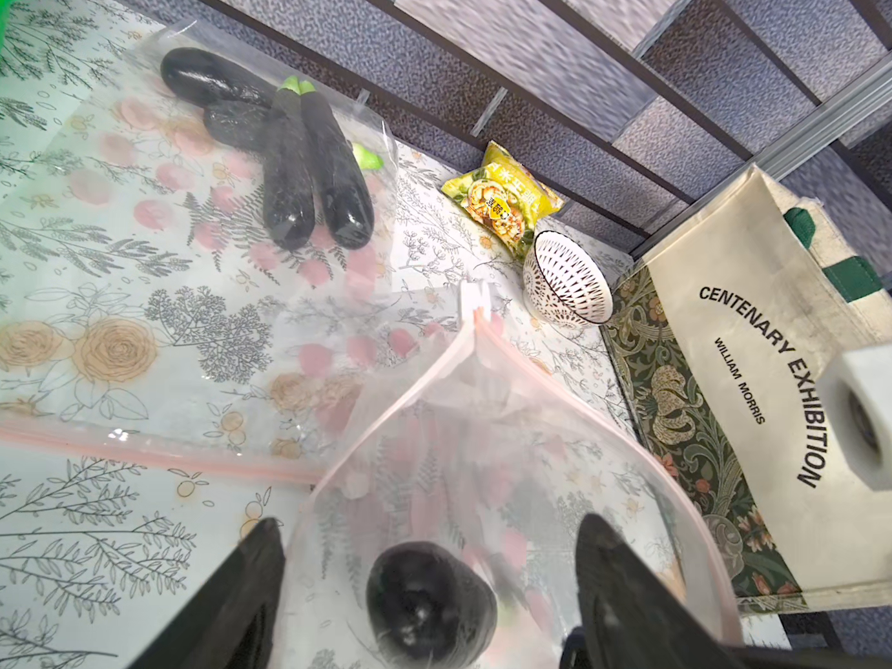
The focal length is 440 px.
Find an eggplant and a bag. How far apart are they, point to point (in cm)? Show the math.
Eggplant: at (338, 179), depth ≈ 37.6 cm
Bag: at (751, 294), depth ≈ 40.9 cm
Offset across the image ≈ 39.3 cm
Depth offset = 40.9 − 37.6 = 3.3 cm
Total distance = √(offset across the image² + depth offset²) = √(39.3² + 3.3²) = 39.4 cm
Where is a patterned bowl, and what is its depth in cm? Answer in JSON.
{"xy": [575, 272], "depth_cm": 51.8}
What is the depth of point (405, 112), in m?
0.556
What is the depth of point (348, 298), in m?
0.374
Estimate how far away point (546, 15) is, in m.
0.485
